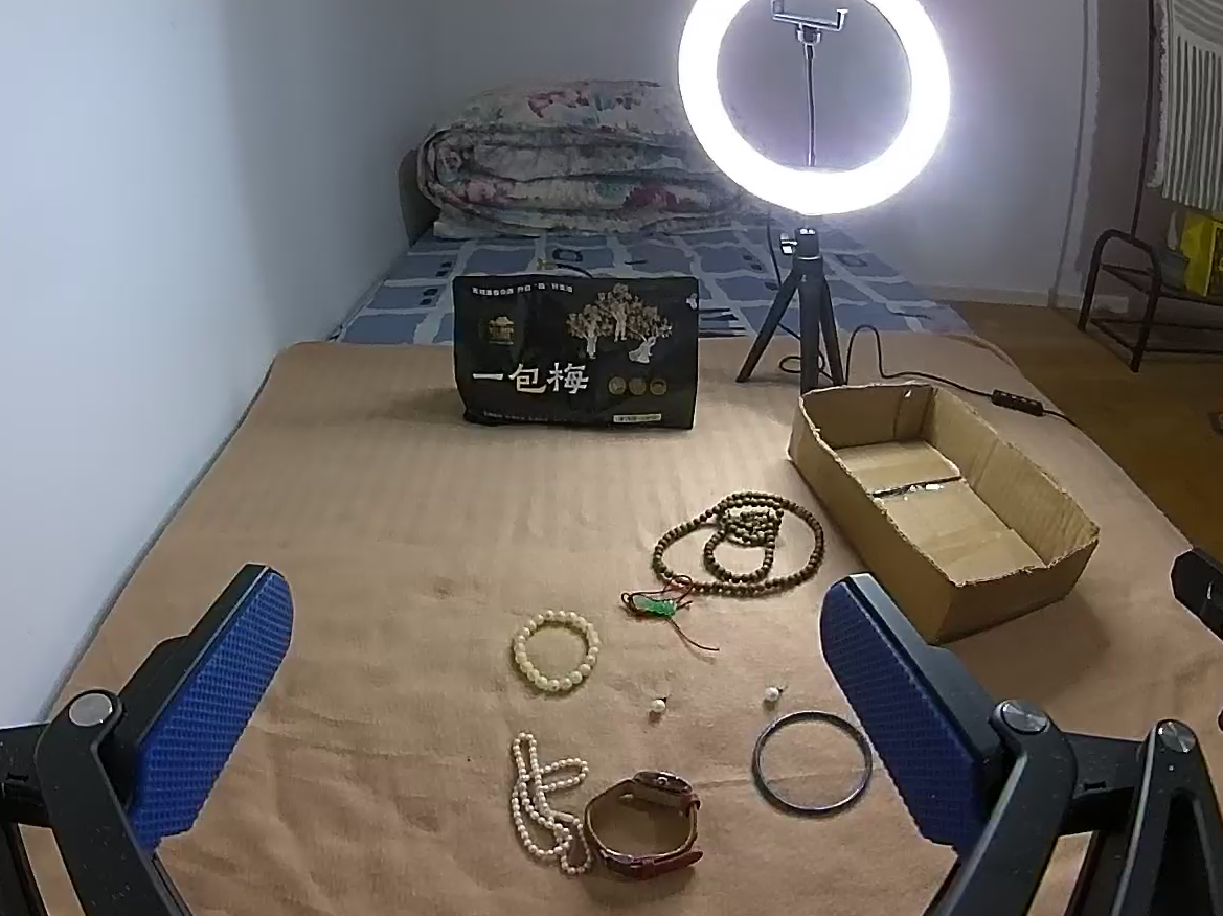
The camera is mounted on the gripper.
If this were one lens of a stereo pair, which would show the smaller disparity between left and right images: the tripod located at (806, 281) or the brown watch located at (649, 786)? the tripod
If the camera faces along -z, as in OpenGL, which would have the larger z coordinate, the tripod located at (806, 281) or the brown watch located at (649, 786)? the brown watch
